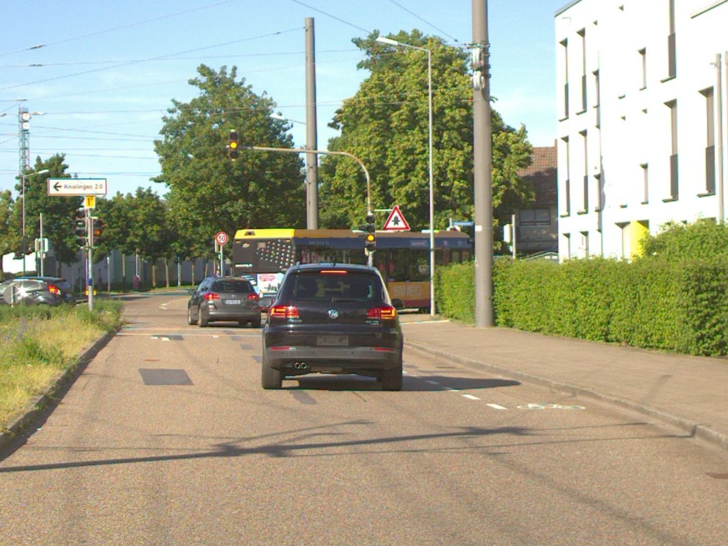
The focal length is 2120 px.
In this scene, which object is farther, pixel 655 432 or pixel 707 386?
pixel 707 386

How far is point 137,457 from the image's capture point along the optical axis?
17.1m

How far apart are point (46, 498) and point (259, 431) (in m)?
6.20

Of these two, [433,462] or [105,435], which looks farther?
[105,435]

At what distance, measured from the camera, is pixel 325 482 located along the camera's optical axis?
15.3 m

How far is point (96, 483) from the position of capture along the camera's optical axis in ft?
48.8

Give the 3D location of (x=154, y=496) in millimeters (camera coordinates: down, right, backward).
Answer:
(1484, -1398, -14080)

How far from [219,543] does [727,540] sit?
9.85 ft

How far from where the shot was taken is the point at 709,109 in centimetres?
4834

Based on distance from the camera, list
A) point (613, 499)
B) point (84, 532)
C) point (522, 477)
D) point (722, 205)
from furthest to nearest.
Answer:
point (722, 205) → point (522, 477) → point (613, 499) → point (84, 532)

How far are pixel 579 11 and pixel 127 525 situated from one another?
52.2 metres

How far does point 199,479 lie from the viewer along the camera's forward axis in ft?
51.0

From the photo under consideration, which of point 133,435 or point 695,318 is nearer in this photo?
point 133,435

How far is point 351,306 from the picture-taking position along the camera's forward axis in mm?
26631

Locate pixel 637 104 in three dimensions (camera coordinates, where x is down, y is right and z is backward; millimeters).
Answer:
(-4384, 7156, -55890)

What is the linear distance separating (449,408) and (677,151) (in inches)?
1120

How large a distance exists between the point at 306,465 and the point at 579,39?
158 feet

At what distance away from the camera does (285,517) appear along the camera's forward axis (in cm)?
1305

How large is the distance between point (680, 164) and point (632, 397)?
88.2 ft

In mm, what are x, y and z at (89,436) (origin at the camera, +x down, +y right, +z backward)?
(1467, -2473, -19005)

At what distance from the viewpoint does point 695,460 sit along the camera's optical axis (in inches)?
702

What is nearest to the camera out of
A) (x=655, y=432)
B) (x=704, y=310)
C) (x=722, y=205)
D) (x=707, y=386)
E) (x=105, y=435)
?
(x=105, y=435)

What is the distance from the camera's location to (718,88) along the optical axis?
4759cm
